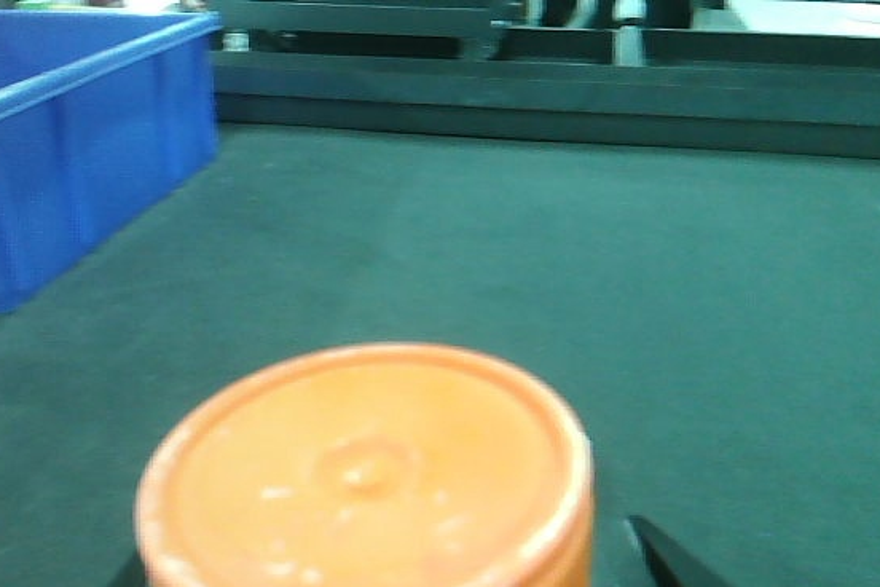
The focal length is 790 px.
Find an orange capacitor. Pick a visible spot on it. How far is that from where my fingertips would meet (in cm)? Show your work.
Where the fingertips would meet: pixel (388, 551), depth ≈ 12.0 cm
Orange capacitor: pixel (369, 525), depth ≈ 7.3 cm
Forward = object depth - fingertip depth = 7.3 - 12.0 = -4.7 cm
Right of the fingertips ≈ -0.2 cm
Down from the fingertips ≈ -1.4 cm
Distance = sqrt(forward^2 + right^2 + down^2) = sqrt((-4.7)^2 + (-0.2)^2 + (-1.4)^2) = 4.9 cm
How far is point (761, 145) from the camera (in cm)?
102.1
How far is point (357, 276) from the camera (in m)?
0.742
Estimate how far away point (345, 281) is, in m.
0.735
